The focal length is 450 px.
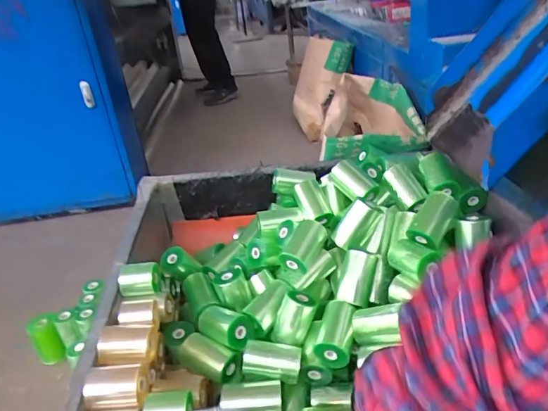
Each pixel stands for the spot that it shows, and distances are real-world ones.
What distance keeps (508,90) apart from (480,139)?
123 mm

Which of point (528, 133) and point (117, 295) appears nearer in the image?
point (528, 133)

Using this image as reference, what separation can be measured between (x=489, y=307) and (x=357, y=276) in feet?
2.174

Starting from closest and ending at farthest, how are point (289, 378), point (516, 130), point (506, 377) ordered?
point (506, 377) → point (516, 130) → point (289, 378)

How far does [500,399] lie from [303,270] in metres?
0.680

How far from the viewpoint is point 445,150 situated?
3.300ft

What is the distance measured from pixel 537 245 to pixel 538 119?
58.0cm

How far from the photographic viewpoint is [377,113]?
1.491 m

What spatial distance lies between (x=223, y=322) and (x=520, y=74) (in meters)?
0.775

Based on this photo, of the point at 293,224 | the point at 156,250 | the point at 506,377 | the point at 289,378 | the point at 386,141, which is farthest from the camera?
the point at 156,250

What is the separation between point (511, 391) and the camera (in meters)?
0.234

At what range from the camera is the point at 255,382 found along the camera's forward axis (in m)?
0.822

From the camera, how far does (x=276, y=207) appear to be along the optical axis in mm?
1112

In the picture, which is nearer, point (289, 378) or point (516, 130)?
point (516, 130)

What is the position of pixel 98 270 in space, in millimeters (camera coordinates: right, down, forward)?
(-570, 212, 1480)

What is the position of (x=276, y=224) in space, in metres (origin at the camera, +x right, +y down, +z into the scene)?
(0.008, 0.045, 1.078)

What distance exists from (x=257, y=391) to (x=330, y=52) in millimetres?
1626

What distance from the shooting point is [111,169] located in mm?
1800

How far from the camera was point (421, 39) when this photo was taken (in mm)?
1297

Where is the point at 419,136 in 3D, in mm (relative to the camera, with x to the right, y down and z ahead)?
(406, -193, 1224)

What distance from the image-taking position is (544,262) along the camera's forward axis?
22.8cm

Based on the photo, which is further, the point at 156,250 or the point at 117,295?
the point at 156,250

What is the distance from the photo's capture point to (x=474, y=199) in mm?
978
